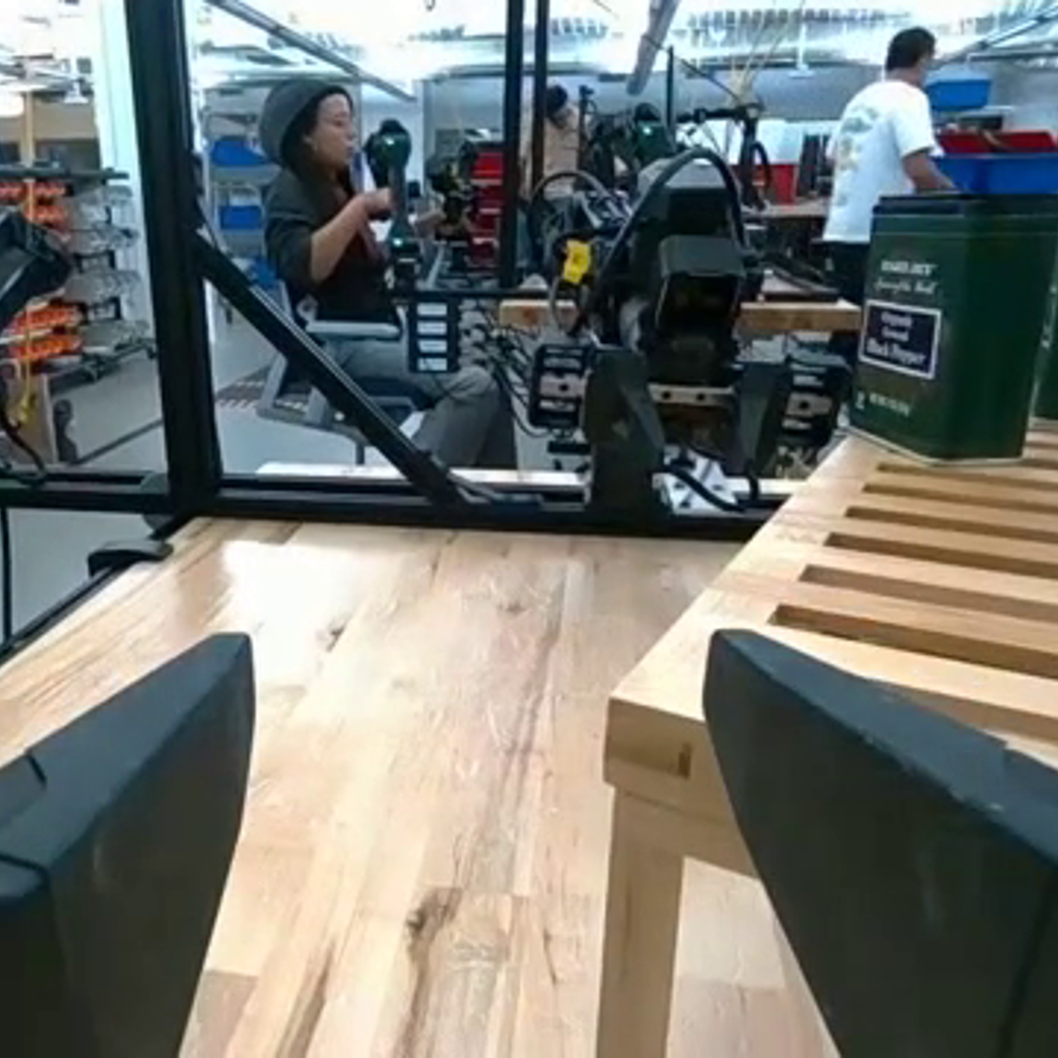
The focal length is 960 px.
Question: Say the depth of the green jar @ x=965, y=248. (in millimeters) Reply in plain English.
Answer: Looking through the camera, the green jar @ x=965, y=248 is about 277 millimeters away.

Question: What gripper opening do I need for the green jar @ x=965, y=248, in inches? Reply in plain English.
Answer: A gripper closing on the green jar @ x=965, y=248 needs an opening of about 2.1 inches.

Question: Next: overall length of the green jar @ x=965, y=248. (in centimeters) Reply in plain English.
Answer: Taking its longest dimension, the green jar @ x=965, y=248 measures about 7.9 centimeters.

